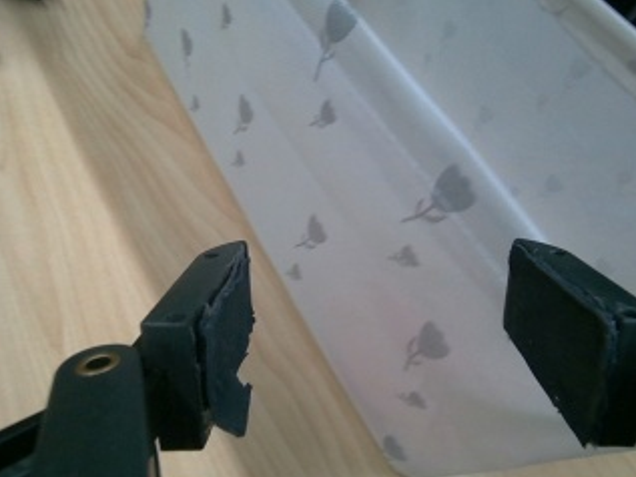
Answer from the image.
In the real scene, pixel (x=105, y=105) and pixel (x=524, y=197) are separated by 40.0 centimetres, point to point.
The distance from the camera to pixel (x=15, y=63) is 36.6 centimetres.
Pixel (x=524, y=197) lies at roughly 43.6 centimetres from the camera.
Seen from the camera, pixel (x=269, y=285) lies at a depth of 32.9 centimetres.
